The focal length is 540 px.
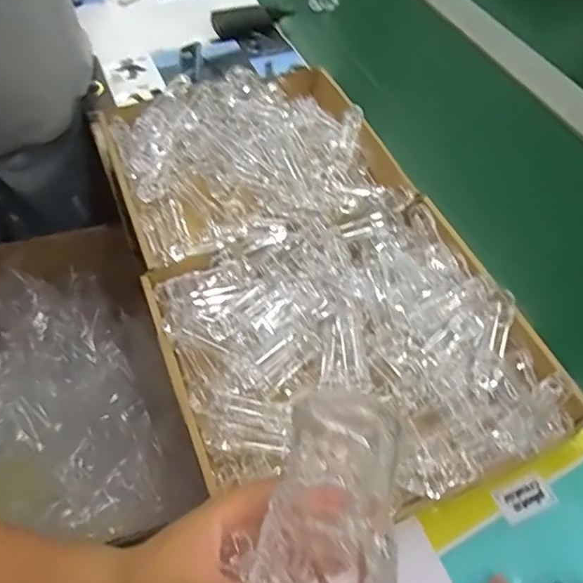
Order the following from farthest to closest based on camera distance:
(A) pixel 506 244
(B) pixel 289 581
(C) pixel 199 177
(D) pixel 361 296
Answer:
(A) pixel 506 244 → (C) pixel 199 177 → (D) pixel 361 296 → (B) pixel 289 581

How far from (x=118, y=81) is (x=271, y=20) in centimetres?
28.1

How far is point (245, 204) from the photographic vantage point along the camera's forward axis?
635 mm

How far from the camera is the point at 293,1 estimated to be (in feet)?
3.905

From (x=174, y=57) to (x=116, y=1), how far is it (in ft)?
0.619

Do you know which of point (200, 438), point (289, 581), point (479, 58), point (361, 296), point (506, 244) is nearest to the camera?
point (289, 581)

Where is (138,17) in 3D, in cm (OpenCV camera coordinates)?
(-25.8, -46.4, 89.3)

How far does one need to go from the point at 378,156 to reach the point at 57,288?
48.7 centimetres

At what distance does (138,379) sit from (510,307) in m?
0.488

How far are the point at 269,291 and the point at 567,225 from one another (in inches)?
24.46

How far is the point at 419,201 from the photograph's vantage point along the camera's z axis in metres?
0.583

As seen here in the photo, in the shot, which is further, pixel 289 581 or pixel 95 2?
pixel 95 2

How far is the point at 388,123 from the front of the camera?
3.035 ft

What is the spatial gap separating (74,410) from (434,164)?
0.686 metres

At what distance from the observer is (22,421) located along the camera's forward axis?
646 millimetres

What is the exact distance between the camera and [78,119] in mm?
749

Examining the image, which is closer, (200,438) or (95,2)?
(200,438)

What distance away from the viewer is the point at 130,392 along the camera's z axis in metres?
0.736

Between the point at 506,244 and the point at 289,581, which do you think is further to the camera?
the point at 506,244

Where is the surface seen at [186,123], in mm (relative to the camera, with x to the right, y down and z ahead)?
(-123, -196, 625)

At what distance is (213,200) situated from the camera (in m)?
0.624

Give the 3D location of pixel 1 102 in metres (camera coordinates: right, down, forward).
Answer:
(-0.372, -0.242, 0.674)

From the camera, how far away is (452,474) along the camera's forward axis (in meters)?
0.437
